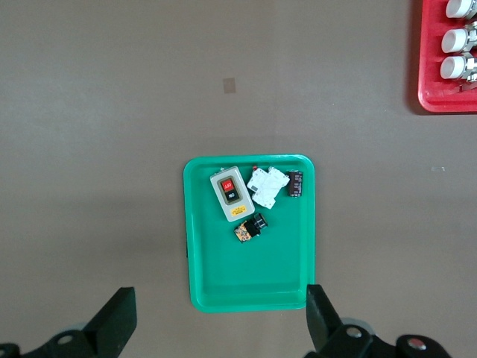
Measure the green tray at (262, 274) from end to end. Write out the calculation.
Real size ≈ 33.1 cm
Opposite edges: (248, 155), (253, 310)
Size in pixels = √((253 − 248)² + (310 − 155)²) = 155 px
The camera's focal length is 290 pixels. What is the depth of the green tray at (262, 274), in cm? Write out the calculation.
Depth = focal length × real size ÷ size in pixels = 290 × 33.1 ÷ 155 = 61.9 cm
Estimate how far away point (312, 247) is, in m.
0.608
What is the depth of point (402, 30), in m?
0.570
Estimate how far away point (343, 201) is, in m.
0.615
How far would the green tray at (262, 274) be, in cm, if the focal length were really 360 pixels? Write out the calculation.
Depth = focal length × real size ÷ size in pixels = 360 × 33.1 ÷ 155 = 76.9 cm
